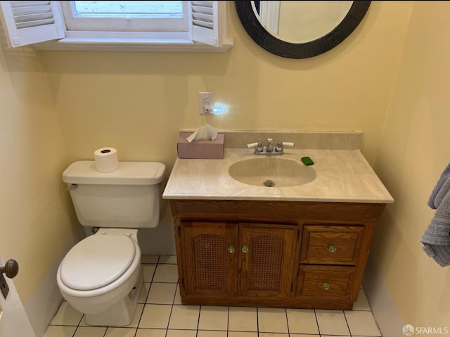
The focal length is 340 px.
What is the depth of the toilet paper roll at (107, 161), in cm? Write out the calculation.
Opposite edges: (106, 147), (106, 172)
Actual span ≈ 12.7 cm
Span in pixels = 172 - 147 = 25 px
Depth = focal length × actual span / span in pixels = 340 × 12.7 / 25 = 172.7 cm
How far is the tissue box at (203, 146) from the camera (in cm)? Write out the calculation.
Opposite edges: (177, 145), (224, 145)
Actual span ≈ 23.7 cm
Span in pixels = 224 - 177 = 47 px
Depth = focal length × actual span / span in pixels = 340 × 23.7 / 47 = 171.4 cm
